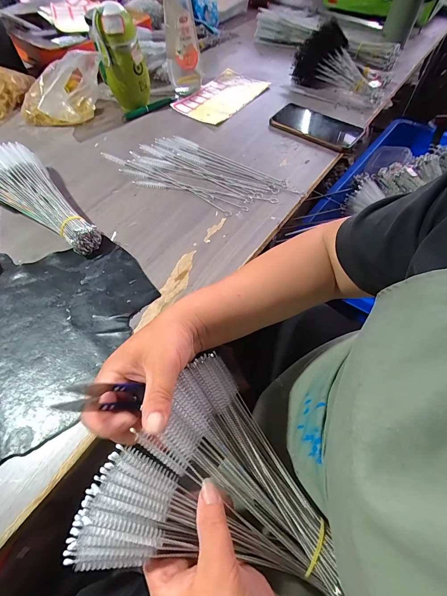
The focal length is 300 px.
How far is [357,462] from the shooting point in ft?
0.553

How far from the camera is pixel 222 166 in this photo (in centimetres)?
50.4

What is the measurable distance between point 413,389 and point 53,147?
2.174 ft

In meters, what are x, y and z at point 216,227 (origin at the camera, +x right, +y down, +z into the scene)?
(-0.010, -0.105, 0.439)

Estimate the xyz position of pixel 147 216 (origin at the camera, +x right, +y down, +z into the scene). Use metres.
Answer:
(-0.115, -0.124, 0.453)

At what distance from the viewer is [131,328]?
0.358 metres

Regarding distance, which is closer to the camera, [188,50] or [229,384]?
[229,384]

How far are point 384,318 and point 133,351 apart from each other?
0.653ft

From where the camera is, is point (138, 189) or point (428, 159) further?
point (428, 159)

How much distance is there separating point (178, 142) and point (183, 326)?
404 millimetres

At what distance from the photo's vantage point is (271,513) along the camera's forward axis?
0.265 meters

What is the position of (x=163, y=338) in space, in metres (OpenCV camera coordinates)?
(-0.053, 0.035, 0.259)

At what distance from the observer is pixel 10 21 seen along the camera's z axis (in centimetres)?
64.6

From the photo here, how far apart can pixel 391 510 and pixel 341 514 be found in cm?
5.3

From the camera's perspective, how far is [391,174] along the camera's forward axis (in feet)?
1.914

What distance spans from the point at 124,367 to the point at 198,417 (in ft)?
0.262

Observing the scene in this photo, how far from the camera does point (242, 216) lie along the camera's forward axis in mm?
449

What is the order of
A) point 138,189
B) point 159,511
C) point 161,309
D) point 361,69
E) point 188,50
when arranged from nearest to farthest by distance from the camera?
1. point 159,511
2. point 161,309
3. point 138,189
4. point 188,50
5. point 361,69

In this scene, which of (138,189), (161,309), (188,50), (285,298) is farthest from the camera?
(188,50)

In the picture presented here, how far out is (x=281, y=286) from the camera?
313mm

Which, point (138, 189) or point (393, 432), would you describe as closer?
point (393, 432)

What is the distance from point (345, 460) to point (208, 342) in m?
0.161

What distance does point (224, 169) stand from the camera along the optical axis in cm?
50.0
